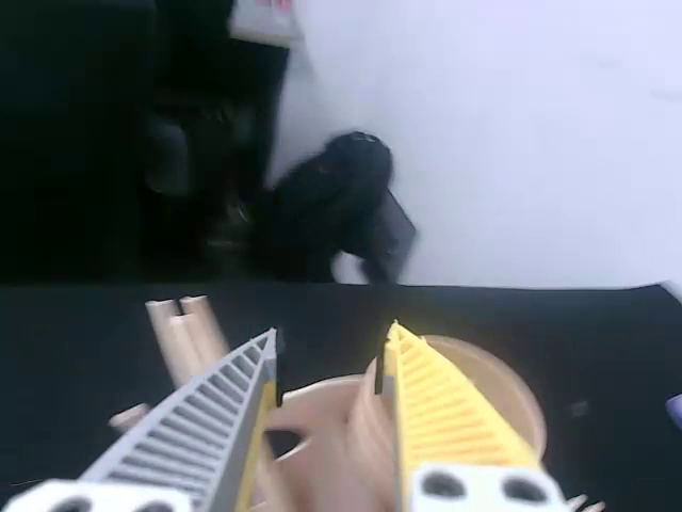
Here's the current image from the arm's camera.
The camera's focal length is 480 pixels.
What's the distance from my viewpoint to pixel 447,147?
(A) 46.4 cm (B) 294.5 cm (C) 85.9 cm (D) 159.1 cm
C

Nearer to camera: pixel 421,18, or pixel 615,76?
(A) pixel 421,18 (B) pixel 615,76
B

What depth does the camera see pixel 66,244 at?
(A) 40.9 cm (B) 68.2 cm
B

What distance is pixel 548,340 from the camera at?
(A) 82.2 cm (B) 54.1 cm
B

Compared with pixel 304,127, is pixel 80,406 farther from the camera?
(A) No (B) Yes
A

